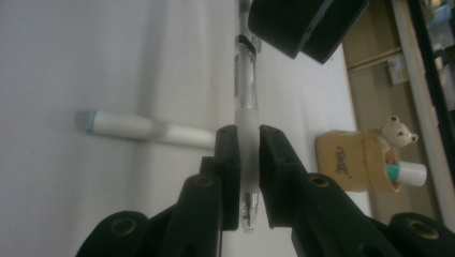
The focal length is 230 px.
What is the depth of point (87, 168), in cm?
11.5
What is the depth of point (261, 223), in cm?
20.2
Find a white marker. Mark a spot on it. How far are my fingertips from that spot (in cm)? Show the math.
Where the fingertips would meet: at (245, 142), depth ≈ 11.2 cm
White marker: at (145, 129), depth ≈ 13.2 cm
Forward = object depth - fingertip depth = 13.2 - 11.2 = 2.0 cm
Right of the fingertips ≈ -5.5 cm
Down from the fingertips ≈ -0.6 cm
Total distance = sqrt(forward^2 + right^2 + down^2) = sqrt(2.0^2 + (-5.5)^2 + (-0.6)^2) = 5.9 cm
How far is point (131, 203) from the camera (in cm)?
12.7
